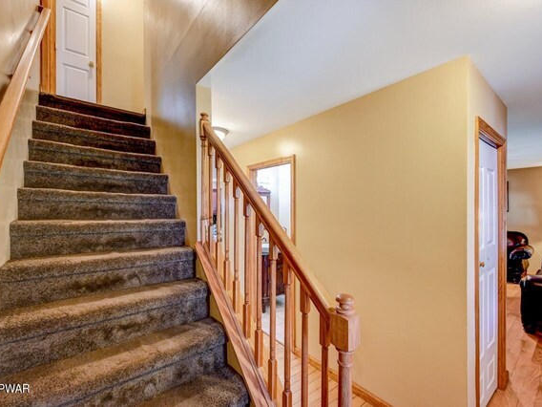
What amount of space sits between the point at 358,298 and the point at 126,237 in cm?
181

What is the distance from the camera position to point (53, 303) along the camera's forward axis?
1184 millimetres

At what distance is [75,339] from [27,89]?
167 centimetres

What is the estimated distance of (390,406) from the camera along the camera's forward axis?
193 centimetres

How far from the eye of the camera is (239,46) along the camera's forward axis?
1424mm

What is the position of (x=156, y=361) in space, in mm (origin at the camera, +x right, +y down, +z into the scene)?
(-487, 672, 1093)

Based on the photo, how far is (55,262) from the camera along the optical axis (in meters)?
1.23

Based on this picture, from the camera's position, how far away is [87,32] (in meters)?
3.19

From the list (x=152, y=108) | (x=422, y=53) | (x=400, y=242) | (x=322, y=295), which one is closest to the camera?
(x=322, y=295)

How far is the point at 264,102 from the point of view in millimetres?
2282

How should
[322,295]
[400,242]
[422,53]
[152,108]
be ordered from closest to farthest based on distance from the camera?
[322,295], [422,53], [400,242], [152,108]

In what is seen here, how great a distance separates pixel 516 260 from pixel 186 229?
6.41 metres

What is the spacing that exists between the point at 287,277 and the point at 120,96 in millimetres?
3515

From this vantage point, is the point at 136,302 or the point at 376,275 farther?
the point at 376,275

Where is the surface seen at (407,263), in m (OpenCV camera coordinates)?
(0.96, 0.42, 1.86)

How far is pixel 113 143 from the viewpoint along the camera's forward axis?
2202mm

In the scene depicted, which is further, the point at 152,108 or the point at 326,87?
the point at 152,108

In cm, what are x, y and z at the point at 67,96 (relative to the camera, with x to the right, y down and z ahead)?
(-242, -127, 302)

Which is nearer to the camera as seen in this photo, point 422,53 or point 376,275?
point 422,53

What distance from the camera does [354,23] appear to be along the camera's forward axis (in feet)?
4.30

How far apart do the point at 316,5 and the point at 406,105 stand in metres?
1.02

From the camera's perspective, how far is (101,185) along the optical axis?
1828 millimetres

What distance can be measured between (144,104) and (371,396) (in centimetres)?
346
